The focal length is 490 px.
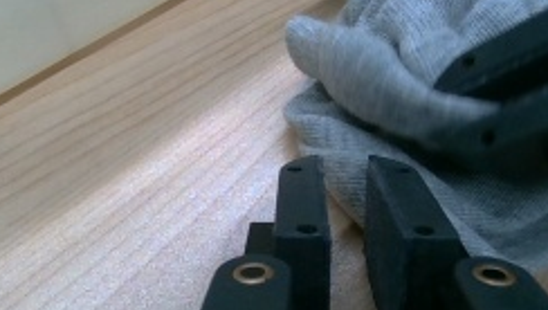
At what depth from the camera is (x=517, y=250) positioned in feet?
0.312

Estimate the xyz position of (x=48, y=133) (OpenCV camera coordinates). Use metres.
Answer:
(-0.061, -0.006, 0.134)

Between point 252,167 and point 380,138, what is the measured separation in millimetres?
37

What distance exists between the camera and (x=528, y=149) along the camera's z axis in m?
0.080

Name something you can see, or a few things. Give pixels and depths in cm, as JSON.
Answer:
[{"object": "crumpled grey cloth", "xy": [405, 37], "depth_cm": 11.0}]

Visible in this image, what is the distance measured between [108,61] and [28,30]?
2.5 centimetres

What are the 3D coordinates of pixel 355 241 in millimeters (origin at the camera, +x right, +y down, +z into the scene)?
(18, 19, 106)

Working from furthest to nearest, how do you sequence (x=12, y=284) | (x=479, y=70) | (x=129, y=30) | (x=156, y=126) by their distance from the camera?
(x=129, y=30) → (x=156, y=126) → (x=12, y=284) → (x=479, y=70)

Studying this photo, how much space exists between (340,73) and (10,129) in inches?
3.61

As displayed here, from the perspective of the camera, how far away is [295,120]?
0.121 m

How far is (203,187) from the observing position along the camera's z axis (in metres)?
0.124

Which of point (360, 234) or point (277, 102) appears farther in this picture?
point (277, 102)

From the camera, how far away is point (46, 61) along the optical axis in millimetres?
140

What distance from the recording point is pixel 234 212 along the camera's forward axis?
12.0cm

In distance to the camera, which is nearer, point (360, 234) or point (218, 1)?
point (360, 234)

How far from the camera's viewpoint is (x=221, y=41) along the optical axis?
0.155 meters

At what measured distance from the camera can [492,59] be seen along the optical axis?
0.087 m
